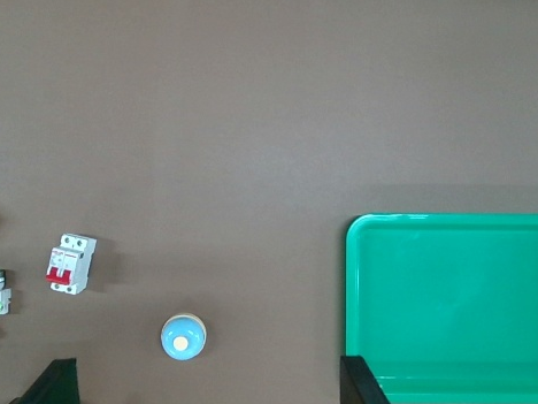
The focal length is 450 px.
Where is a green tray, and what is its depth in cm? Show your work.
Location: (467, 304)
Opposite edges: (465, 214), (465, 402)
Apparent size = 402 − 214 = 188 px
True size ≈ 26.5 cm
Distance = focal length × true size ÷ apparent size = 450 × 26.5 ÷ 188 = 63.4 cm
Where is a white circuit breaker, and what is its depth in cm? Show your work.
Location: (68, 267)
Opposite edges: (49, 258), (88, 268)
Apparent size = √((88 − 49)² + (268 − 258)²) = 40 px
True size ≈ 5.5 cm
Distance = focal length × true size ÷ apparent size = 450 × 5.5 ÷ 40 = 61.9 cm
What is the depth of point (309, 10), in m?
0.649
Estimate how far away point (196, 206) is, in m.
0.649
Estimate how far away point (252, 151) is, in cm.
64.9
